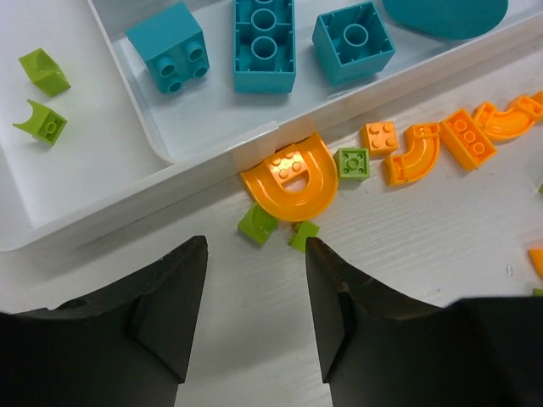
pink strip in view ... No.
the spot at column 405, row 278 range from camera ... 17.9cm.
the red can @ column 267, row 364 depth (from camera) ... Red can not found.
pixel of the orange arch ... column 288, row 178
